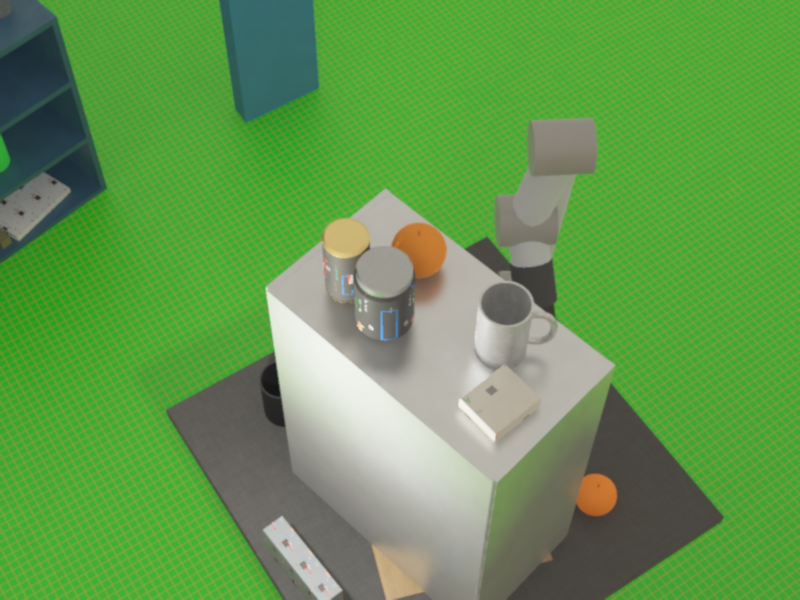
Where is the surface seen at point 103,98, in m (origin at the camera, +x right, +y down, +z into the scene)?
(-0.901, -0.612, 4.002)

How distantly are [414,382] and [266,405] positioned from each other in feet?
2.143

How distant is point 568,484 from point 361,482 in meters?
0.334

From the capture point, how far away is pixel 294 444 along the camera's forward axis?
2275 mm

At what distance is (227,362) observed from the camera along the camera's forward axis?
3.501 meters

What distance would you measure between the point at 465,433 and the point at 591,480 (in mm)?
620

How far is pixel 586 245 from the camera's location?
3.715 meters

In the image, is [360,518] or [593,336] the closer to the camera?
[360,518]

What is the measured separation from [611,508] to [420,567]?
370 mm

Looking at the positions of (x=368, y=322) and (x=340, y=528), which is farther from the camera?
(x=340, y=528)

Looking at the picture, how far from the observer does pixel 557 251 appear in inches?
145.79

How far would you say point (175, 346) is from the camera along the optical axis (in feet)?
11.571

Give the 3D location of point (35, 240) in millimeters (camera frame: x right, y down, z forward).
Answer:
(-1027, -168, 3713)

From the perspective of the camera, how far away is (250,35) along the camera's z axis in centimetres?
367.7

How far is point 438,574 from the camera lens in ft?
7.053

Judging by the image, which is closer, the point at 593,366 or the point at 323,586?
the point at 593,366

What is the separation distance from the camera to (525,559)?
2181mm

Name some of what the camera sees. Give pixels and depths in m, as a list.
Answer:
- mug (507,339): 1.751 m
- jar (384,293): 1.744 m
